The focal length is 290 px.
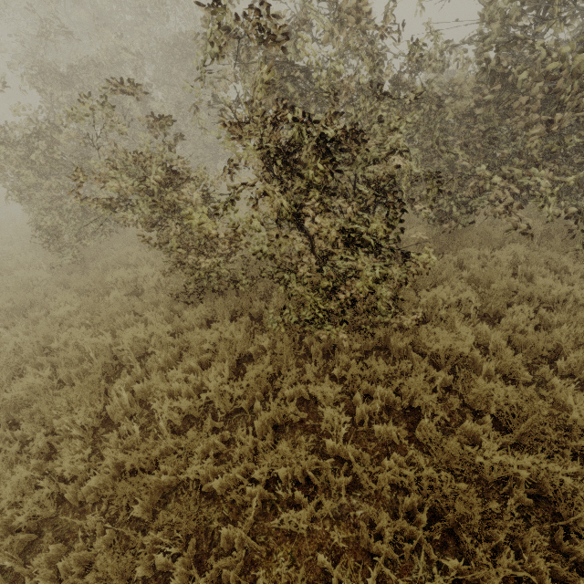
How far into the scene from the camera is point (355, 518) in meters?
3.24

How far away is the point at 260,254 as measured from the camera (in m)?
7.26

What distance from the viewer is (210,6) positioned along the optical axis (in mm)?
2256

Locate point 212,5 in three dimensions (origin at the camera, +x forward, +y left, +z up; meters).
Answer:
(2.23, 0.61, 2.19)

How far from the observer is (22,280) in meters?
7.44

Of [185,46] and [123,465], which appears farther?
[185,46]

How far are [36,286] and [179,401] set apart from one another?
619 cm

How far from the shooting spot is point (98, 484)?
3584mm

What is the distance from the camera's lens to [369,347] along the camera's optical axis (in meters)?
5.14

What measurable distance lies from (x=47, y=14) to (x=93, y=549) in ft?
41.3

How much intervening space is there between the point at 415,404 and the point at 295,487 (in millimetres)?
1870

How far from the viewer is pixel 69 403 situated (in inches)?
181

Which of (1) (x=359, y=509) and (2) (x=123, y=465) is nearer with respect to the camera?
(1) (x=359, y=509)

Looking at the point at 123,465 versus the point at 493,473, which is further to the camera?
the point at 123,465

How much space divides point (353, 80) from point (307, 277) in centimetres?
268

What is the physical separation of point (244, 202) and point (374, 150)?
891cm

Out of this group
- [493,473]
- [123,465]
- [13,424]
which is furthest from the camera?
[13,424]

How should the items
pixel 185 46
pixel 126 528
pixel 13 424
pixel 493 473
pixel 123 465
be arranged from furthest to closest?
1. pixel 185 46
2. pixel 13 424
3. pixel 123 465
4. pixel 126 528
5. pixel 493 473

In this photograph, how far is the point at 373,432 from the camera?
4000 millimetres

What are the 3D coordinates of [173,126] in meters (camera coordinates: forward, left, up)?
(10.14, 4.10, 5.75)

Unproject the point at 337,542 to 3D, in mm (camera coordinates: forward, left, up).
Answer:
(3088, -478, -2649)

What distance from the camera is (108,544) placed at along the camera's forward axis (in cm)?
323

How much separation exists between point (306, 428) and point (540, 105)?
21.4ft
